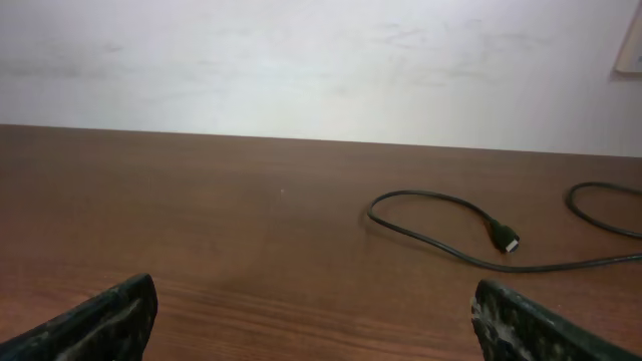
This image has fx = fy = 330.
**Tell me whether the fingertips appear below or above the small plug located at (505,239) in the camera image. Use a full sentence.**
The fingertips appear below the small plug located at (505,239) in the camera image.

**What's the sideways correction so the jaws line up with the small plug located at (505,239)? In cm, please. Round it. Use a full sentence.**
The left/right gap between the gripper fingers and the small plug located at (505,239) measures 20 cm right.

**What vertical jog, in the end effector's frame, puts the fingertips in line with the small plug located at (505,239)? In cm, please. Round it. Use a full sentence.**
The gripper's vertical error to the small plug located at (505,239), expressed in its own frame, is 14 cm down.

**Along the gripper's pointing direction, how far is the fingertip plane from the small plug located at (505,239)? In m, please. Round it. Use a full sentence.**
The axial distance from the jaws to the small plug located at (505,239) is 0.23 m.

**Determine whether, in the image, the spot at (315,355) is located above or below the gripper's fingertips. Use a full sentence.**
The spot at (315,355) appears below the gripper's fingertips in the image.

